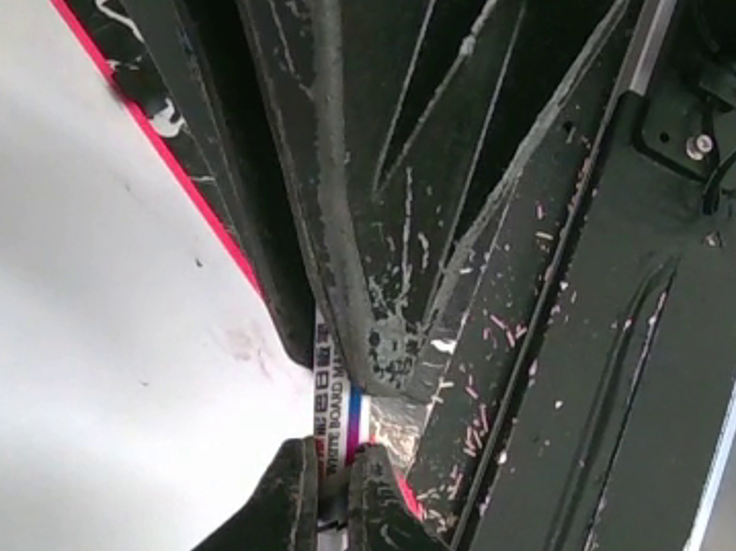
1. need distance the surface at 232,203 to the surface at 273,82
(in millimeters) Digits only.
27
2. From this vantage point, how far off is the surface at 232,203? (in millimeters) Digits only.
131
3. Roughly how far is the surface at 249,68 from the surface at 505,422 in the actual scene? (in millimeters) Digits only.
329
